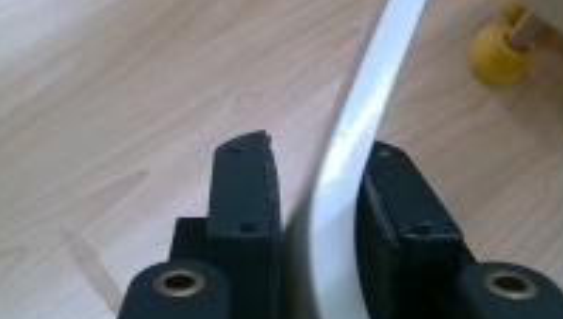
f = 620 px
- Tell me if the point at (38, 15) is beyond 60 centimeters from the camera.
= No.
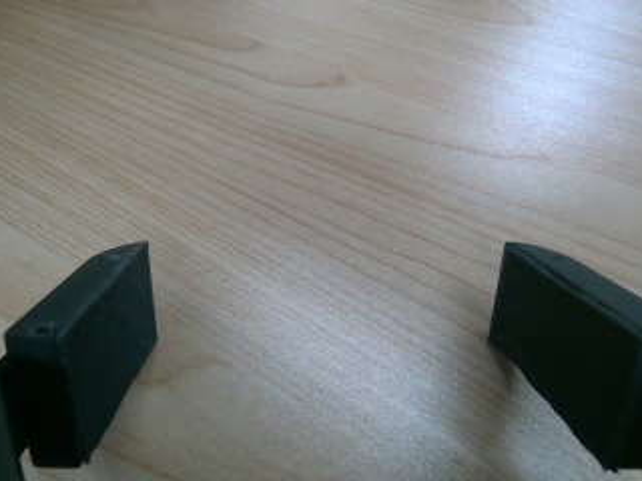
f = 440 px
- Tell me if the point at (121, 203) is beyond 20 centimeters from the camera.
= No.
